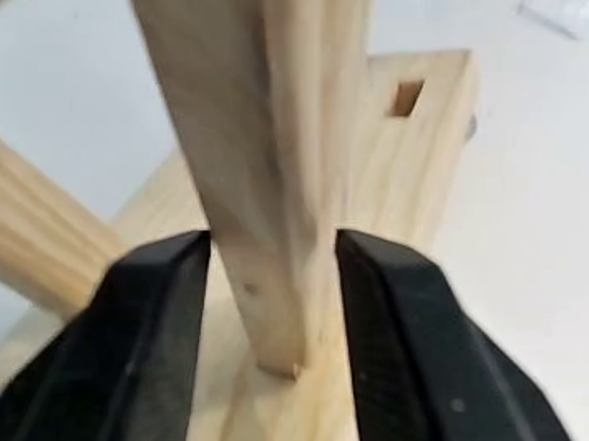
**Question:** Distance of the spot at (422,188) from the lens? Round it. Reply in plain English.
**Answer:** I'd say 21 centimeters.

**Question:** How much distance separates the camera from the spot at (193,355)? Round it. Reply in plain English.
**Answer:** Roughly 8 centimeters from the viewpoint.

**Question:** I need to know if the spot at (234,133) is closer than 10 centimeters to the camera.
**Answer:** Yes

**Question:** How far from the camera would you say the spot at (279,397) is? Round it. Reply in plain English.
**Answer:** Looks like 14 centimeters.

**Question:** Say which is nearer to the lens: the spot at (455,317) or the spot at (209,431). Reply in plain English.
**Answer:** The spot at (455,317) is nearer.

